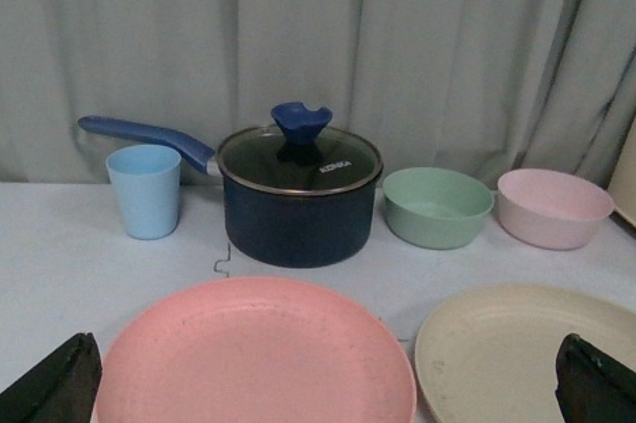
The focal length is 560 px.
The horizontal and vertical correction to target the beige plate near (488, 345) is 17.6 centimetres right and 25.1 centimetres down.
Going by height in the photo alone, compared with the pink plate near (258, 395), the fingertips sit higher.
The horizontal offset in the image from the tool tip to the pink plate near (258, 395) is 1.4 centimetres left.
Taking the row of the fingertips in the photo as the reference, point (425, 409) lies below it.
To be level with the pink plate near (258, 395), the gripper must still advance 22.1 centimetres.
